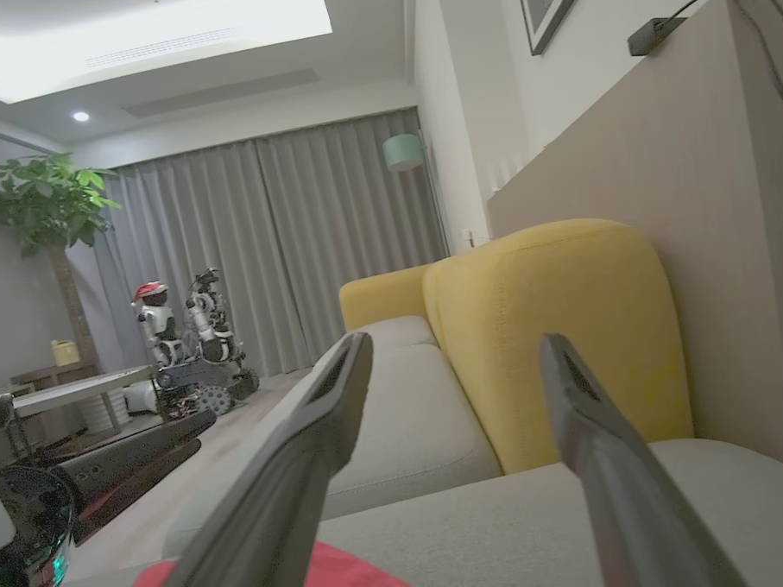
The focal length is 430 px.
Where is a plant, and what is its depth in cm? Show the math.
Pixel: (46, 205)
Opposite edges: (34, 155), (47, 245)
Apparent span = sqrt((47 - 34)^2 + (245 - 155)^2) = 91 px
Physical span: about 59.3 cm
Depth = focal length * physical span / apparent span = 430 * 59.3 / 91 = 280.2 cm
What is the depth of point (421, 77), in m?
2.975
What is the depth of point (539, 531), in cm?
40.6
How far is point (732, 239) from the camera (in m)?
0.533
